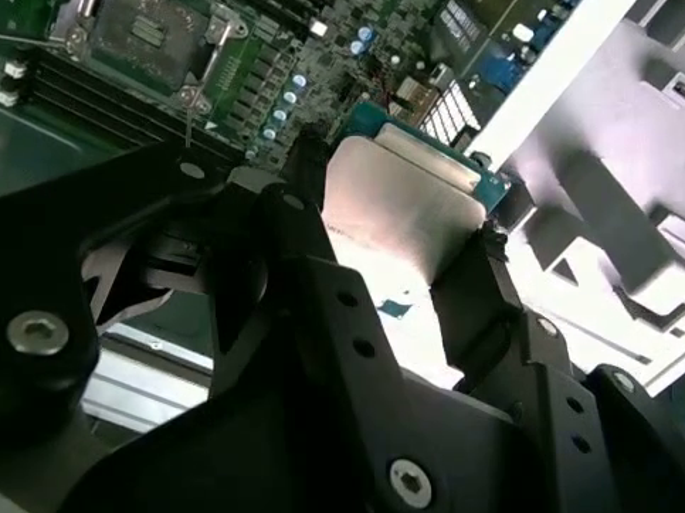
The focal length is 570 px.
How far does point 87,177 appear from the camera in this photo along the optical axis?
0.300 ft

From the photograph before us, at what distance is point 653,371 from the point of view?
530 mm

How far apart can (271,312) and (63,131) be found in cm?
34.2

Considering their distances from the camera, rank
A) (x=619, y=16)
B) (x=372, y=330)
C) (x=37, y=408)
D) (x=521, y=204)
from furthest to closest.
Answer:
(x=521, y=204), (x=619, y=16), (x=372, y=330), (x=37, y=408)

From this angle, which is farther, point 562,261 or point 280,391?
point 562,261

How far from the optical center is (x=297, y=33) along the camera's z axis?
1.098ft

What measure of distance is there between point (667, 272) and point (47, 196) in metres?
0.29

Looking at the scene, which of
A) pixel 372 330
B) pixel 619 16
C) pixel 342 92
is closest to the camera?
pixel 372 330

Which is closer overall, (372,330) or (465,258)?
(372,330)

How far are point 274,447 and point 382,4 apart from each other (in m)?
0.31

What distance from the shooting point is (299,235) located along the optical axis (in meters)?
0.10

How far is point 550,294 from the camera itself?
47.7cm

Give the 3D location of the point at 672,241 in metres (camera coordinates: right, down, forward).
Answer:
(0.253, -0.011, 0.424)

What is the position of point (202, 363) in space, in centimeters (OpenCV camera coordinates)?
(-7.1, 5.4, 28.5)

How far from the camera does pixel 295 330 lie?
8.4 cm

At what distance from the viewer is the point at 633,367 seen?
1.728ft

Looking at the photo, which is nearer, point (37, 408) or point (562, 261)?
point (37, 408)

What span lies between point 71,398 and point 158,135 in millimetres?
335

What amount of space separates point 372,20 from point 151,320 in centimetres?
21.3

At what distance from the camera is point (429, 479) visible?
0.07 meters

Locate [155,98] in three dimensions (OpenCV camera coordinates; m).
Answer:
(-0.119, -0.101, 0.357)

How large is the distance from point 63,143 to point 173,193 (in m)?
0.32

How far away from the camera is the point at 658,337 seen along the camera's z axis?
50.5 cm
